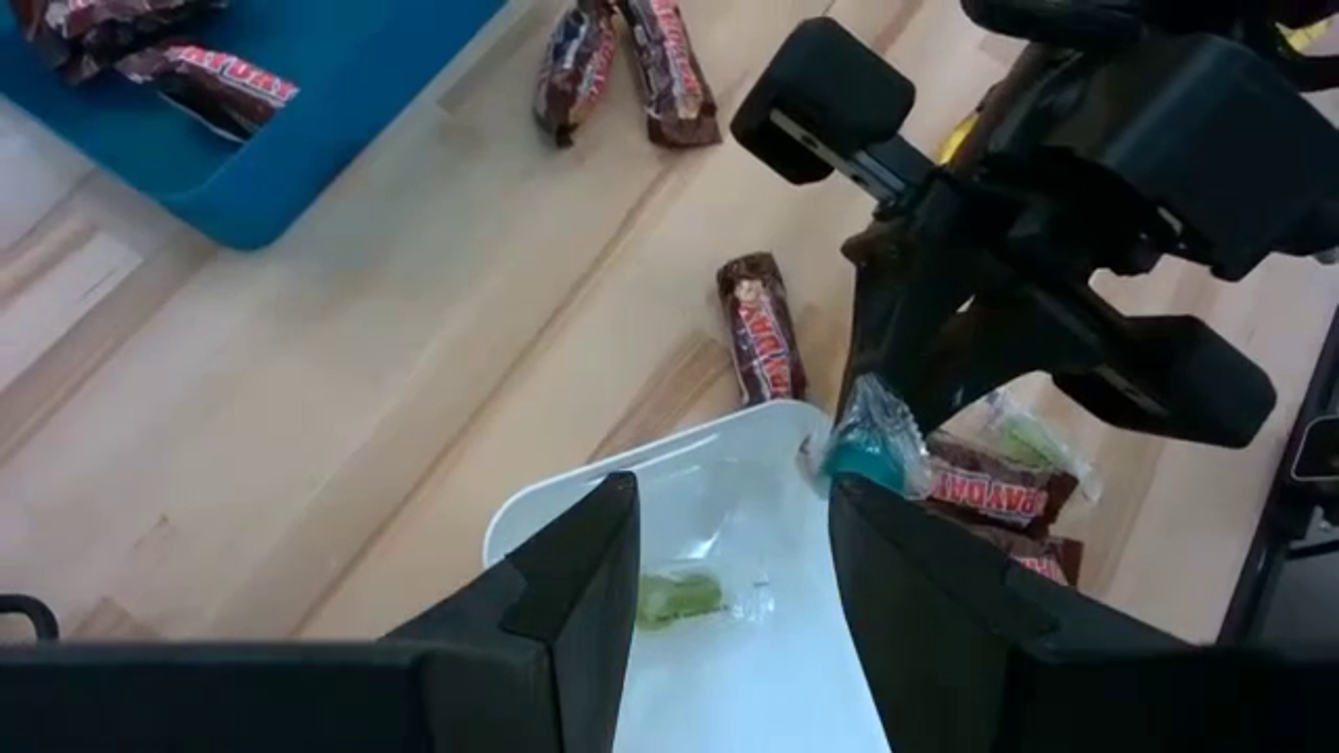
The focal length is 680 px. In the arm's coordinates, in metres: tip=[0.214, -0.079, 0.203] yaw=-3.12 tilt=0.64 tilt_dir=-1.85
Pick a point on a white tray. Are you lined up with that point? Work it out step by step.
White tray: at (731, 521)
Where the gripper would land if it went straight down: (603, 539)
Offset right in the image ≈ 0.058 m
Offset up in the image ≈ 0.008 m
Image right, in the arm's axes = (cos(yaw), sin(yaw)) = (cos(-3.12), sin(-3.12)) = (-1.000, -0.022)
Image up, in the arm's axes = (-sin(yaw), cos(yaw)) = (0.022, -1.000)
Move = offset right × image right + offset up × image up = 0.058 × (-1.000, -0.022) + 0.008 × (0.022, -1.000) = (-0.058, -0.009) m
New position = tip + move = (0.214, -0.079) + (-0.058, -0.009) = (0.156, -0.088) m
Distance to move = √((-0.058)² + (-0.009)²) = 0.059 m
Lined up (within 0.02 m)? 0.059 ≥ 0.02, so no
